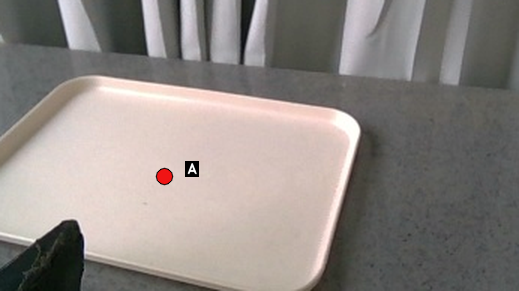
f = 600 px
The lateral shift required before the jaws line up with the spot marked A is 107 millimetres to the left.
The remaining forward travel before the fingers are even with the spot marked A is 326 millimetres.
